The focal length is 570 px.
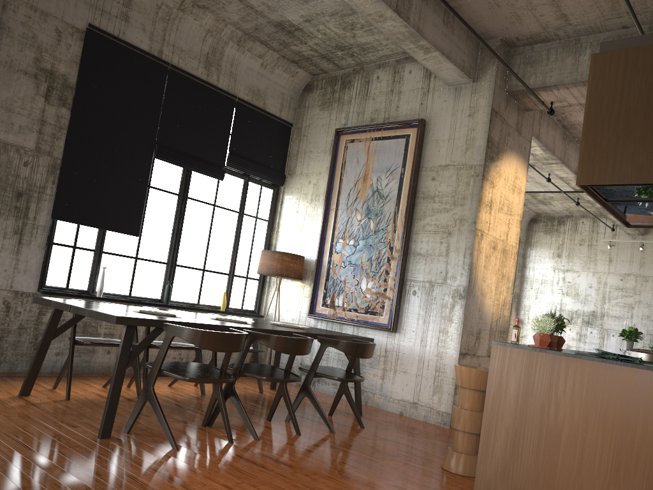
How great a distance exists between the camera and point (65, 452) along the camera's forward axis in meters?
4.13

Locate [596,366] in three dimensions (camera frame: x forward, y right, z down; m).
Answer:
(3.90, 1.86, 0.71)

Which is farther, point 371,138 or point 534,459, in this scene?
point 371,138

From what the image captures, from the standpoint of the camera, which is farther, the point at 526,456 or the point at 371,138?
the point at 371,138

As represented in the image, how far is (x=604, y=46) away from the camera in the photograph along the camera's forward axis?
429 centimetres

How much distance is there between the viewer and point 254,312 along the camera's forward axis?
9.71 m

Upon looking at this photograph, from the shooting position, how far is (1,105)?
6.44 metres

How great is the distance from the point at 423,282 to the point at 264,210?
3.28m

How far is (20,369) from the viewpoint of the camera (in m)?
6.78

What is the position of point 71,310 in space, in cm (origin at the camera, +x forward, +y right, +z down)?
(513, -232, 43)

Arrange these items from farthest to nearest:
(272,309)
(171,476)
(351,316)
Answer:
(272,309) → (351,316) → (171,476)

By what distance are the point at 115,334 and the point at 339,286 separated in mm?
3312

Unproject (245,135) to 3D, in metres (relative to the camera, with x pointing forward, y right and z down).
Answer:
(9.23, -1.32, -2.08)

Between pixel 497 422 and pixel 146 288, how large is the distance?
18.1 feet

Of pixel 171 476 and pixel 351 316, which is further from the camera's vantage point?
pixel 351 316

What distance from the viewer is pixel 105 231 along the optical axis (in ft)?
24.9

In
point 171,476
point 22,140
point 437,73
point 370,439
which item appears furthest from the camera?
point 437,73

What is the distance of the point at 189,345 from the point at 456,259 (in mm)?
3661

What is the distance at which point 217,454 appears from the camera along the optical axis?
464 centimetres

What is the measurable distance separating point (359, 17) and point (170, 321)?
5.06m

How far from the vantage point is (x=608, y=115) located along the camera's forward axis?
4.16m

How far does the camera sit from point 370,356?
6.43 meters

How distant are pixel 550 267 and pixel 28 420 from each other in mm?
16263
